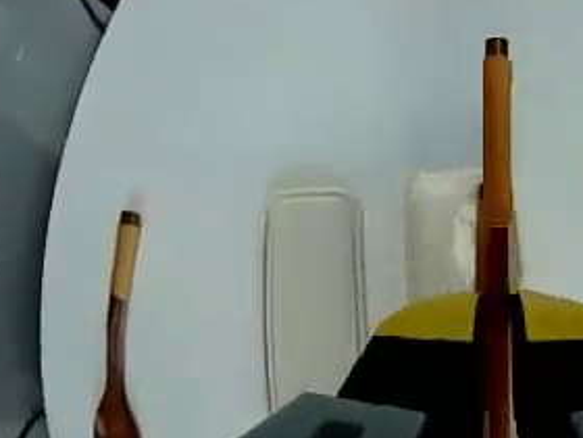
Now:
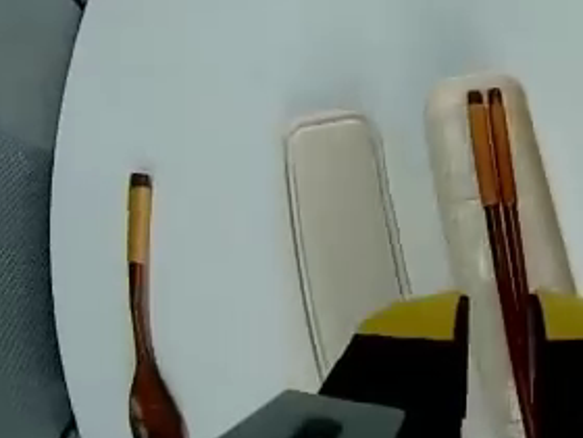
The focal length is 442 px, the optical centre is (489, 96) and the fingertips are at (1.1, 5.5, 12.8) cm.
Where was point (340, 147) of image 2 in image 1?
[319, 222]
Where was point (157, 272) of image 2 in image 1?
[135, 310]
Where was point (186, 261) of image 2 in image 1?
[164, 305]
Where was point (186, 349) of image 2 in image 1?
[154, 384]
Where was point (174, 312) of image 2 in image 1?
[147, 350]
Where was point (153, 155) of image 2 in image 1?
[145, 193]
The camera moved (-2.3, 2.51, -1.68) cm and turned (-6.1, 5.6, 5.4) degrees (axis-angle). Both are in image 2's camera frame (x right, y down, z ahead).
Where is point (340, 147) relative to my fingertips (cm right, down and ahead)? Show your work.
Match in image 1: (319, 222)
Lens distortion: too large to triangulate
Depth ≈ 22.6 cm
Right of the camera ≈ -8.0 cm
Down from the camera ≈ 2.7 cm
From the fingertips = (right, down, depth) - fingertips = (-8.0, 2.7, 22.6) - (1.1, 5.5, 12.8) = (-9.1, -2.8, 9.8) cm
Between the fingers? no
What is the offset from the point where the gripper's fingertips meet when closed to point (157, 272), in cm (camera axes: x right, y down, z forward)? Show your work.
Match in image 1: (135, 310)
Lens distortion: too large to triangulate
Depth ≈ 18.3 cm
Right of the camera ≈ -18.9 cm
Down from the camera ≈ 10.0 cm
From the fingertips = (right, down, depth) - fingertips = (-18.9, 10.0, 18.3) - (1.1, 5.5, 12.8) = (-20.0, 4.5, 5.5) cm
Between the fingers? no
